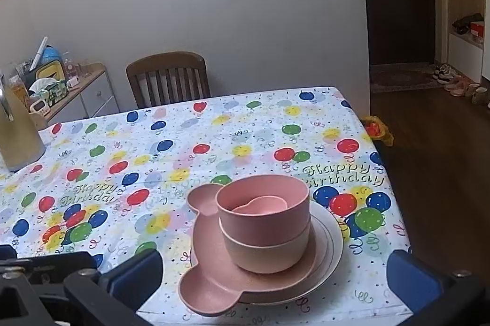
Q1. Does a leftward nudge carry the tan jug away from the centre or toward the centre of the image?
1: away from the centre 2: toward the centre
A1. 1

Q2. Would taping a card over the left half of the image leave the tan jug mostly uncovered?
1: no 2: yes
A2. 1

